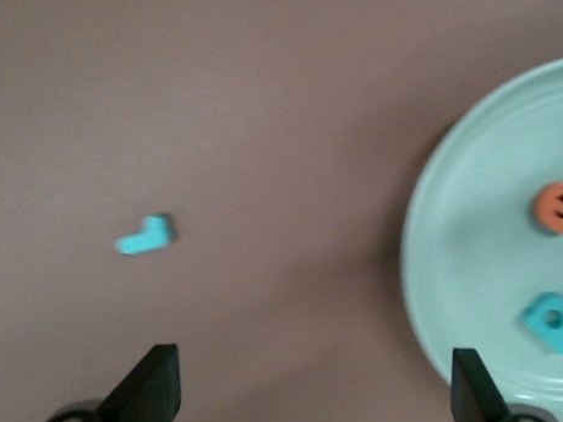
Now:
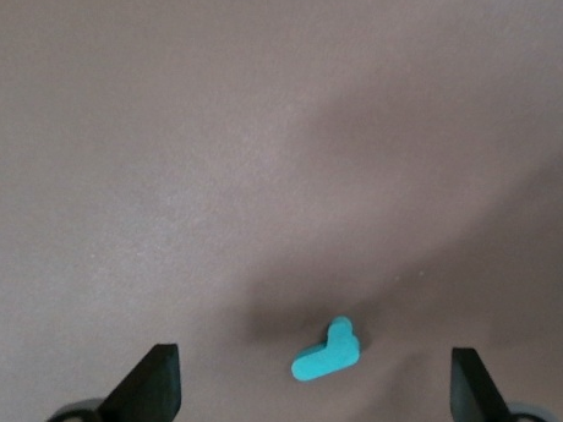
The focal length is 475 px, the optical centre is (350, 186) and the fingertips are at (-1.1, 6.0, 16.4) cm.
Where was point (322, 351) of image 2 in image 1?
[139, 235]
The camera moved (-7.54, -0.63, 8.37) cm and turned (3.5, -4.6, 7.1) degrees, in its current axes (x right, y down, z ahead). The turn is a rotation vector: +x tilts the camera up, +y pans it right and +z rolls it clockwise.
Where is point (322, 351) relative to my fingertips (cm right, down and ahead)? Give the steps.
In image 1: (139, 235)
Lens distortion: small
Without the rotation = (139, 235) rotated by (-3.5, 4.6, -7.1) degrees = (190, 285)
Disparity in x = 190 - 322 = -132 px
Pixels from centre = 190 - 350 = -160 px
Depth = (focal length * move right - pixels from centre * move ahead) / disparity = (475 * (-7.54) - (-160) * 8.37) / (-132) = (-3581.5 - (-1339.2)) / (-132) = -2242.3 / (-132) = 17.0 cm
Right of the camera = (x - centre x) * depth / focal length = (322 - 350) * 17.0 / 475 = -1.0 cm
Down from the camera = (y - centre y) * depth / focal length = (351 - 186) * 17.0 / 475 = 5.9 cm
Offset = (right, down, depth) - fingertips = (-1.0, 5.9, 17.0) - (-1.1, 6.0, 16.4) = (0.1, -0.1, 0.6) cm
Would the fingertips close on that exact spot? maybe
